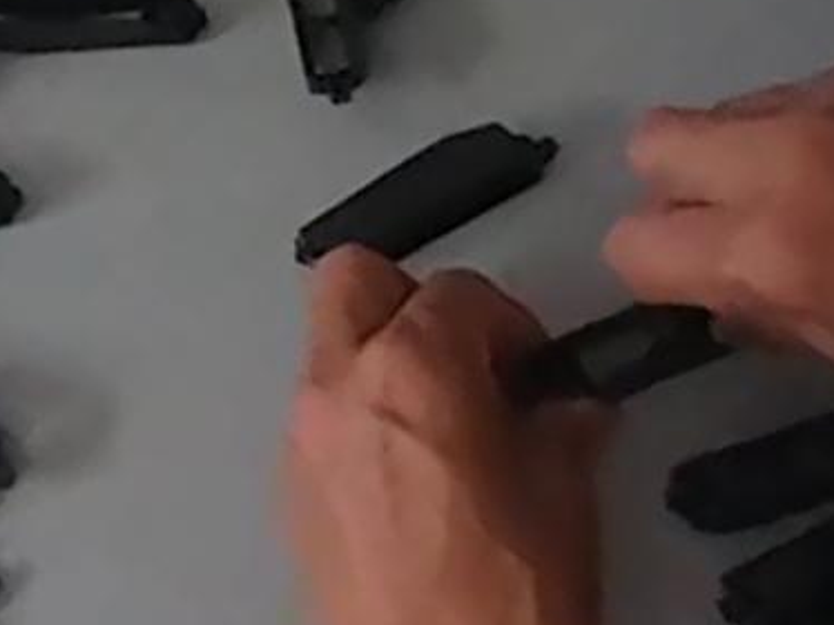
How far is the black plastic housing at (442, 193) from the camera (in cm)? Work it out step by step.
Endpoints: (302, 264), (529, 136)
Actual size ≈ 7.2 cm
Size in the image = √((529 − 302)² + (264 − 136)²) = 261 px
Focal length ≈ 1550 px
Distance = focal length × actual size / size in the image = 1550 × 7.2 / 261 = 42.8 cm
